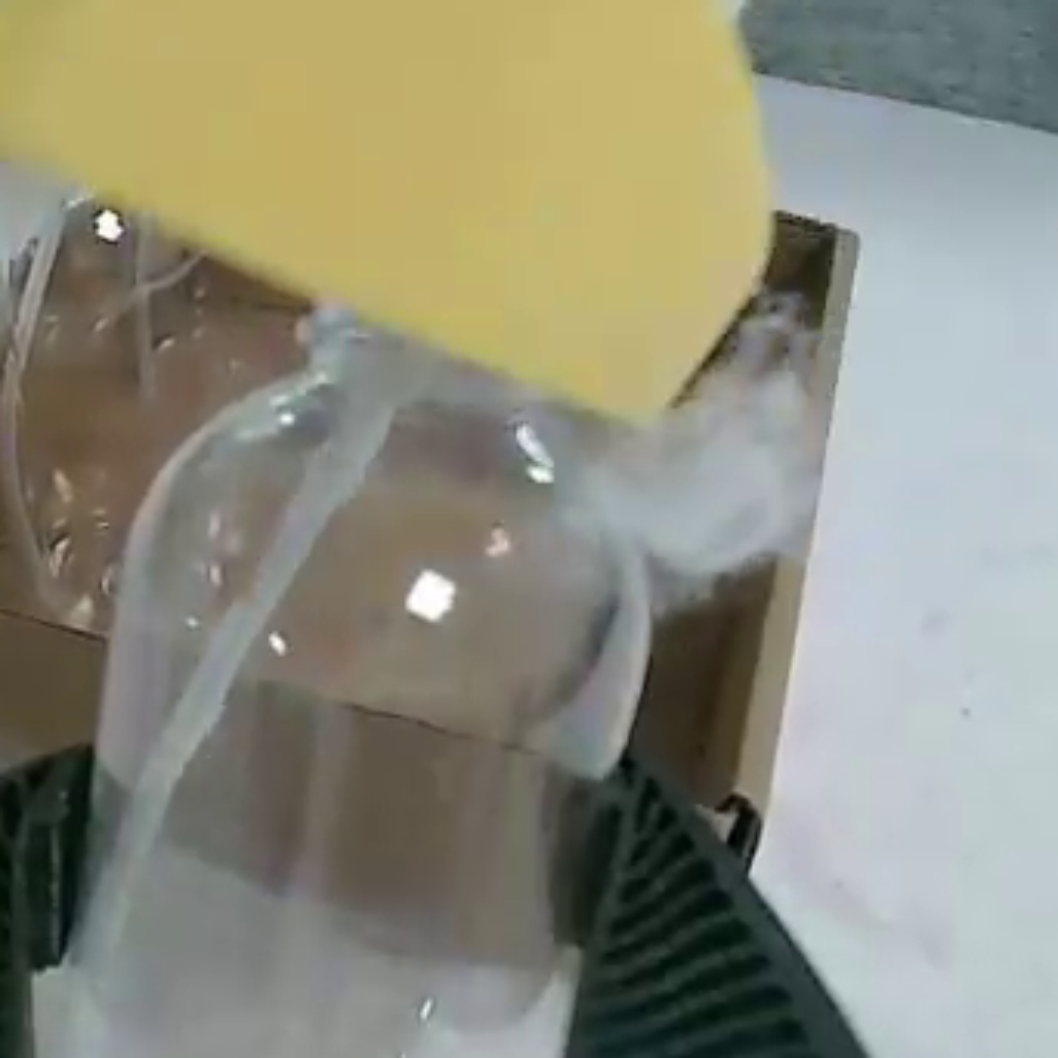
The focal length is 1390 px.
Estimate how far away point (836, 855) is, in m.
0.244
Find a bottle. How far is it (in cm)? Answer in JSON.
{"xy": [378, 651], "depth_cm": 13.2}
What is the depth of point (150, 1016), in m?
0.145
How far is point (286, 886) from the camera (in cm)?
14.0
